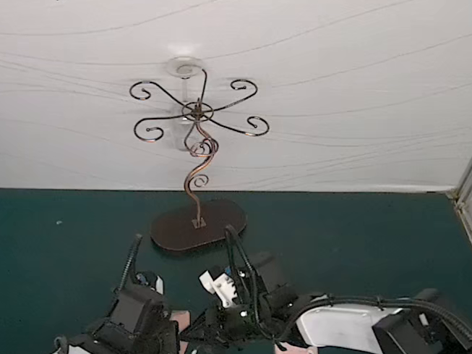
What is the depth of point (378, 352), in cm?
57.9
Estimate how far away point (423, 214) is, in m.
1.221
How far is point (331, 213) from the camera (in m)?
1.202
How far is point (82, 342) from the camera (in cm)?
67.4
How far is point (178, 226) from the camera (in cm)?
116.4
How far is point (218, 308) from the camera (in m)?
0.874
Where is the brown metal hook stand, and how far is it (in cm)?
(191, 228), 115.9 cm
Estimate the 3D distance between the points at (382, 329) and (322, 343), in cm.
15.2
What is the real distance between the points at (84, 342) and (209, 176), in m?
0.499
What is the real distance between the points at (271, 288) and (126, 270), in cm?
23.3
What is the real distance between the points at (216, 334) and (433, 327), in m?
0.342
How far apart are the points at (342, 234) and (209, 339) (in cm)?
47.4
